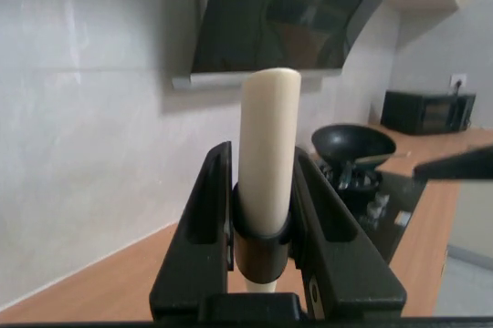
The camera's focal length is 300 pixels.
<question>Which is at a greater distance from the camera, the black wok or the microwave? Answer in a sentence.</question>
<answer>It's the microwave.</answer>
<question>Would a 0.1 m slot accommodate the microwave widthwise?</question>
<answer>No.</answer>
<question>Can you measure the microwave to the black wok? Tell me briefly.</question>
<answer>approx 0.72 m</answer>
